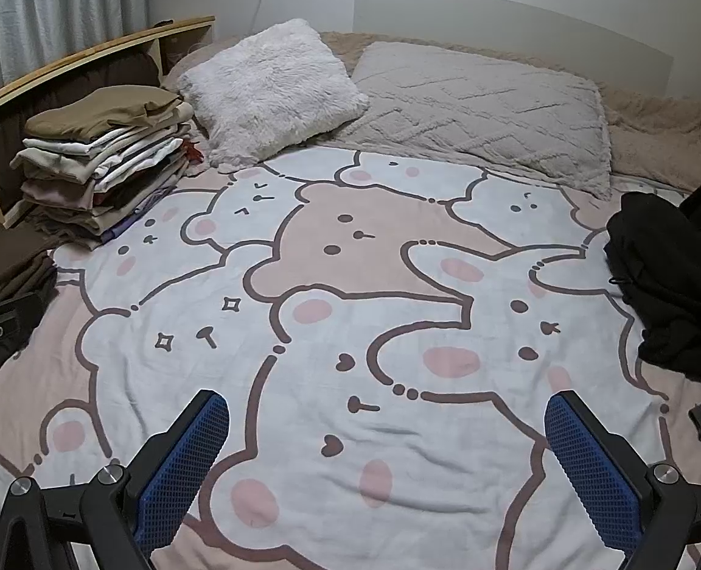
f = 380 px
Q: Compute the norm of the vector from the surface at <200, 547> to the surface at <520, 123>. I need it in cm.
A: 93.9 cm
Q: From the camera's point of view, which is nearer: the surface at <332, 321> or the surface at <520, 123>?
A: the surface at <332, 321>
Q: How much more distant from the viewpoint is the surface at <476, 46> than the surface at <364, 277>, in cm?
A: 52.0 cm
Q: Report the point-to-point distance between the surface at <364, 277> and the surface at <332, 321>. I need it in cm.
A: 8.9 cm
